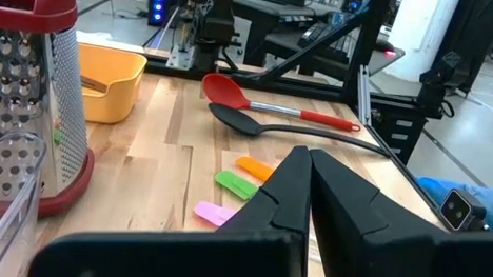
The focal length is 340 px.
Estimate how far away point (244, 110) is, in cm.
55.0
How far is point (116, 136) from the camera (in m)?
0.407
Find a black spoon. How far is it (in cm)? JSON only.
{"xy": [236, 119], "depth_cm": 49.3}
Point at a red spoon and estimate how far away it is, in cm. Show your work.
Pixel: (222, 90)
Edges: (202, 83), (347, 131)
Span in the image = √((347 − 202)² + (131 − 83)²) = 153 px
Real span ≈ 25.0 cm
Distance = focal length × real span ÷ span in the image = 340 × 25.0 ÷ 153 = 55.6 cm
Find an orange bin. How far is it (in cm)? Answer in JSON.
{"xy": [112, 66], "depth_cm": 48.9}
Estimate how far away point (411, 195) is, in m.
0.456
